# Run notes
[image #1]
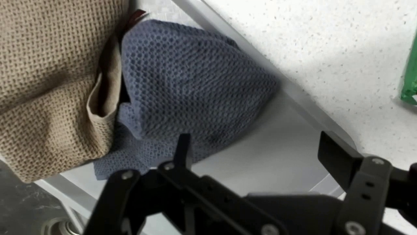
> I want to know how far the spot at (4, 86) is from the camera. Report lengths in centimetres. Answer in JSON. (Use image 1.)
{"answer_cm": 20.8}
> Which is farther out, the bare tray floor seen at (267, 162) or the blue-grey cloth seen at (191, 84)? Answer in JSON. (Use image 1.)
{"answer": "bare tray floor"}
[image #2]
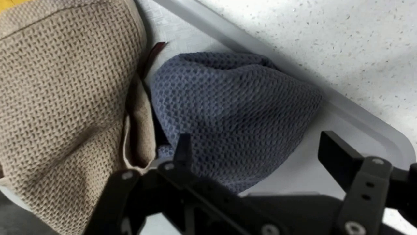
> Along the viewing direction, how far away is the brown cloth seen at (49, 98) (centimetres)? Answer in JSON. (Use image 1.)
{"answer_cm": 23.7}
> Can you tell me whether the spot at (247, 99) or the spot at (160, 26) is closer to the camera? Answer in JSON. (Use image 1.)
{"answer": "spot at (160, 26)"}
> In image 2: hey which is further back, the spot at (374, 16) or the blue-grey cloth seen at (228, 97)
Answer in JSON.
{"answer": "spot at (374, 16)"}
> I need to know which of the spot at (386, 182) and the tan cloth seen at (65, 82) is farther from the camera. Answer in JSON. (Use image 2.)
{"answer": "tan cloth seen at (65, 82)"}
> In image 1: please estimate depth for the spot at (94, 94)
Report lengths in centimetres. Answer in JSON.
{"answer_cm": 24.5}
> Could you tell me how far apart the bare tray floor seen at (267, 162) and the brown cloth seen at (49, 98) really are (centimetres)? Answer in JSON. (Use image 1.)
{"answer_cm": 25.0}
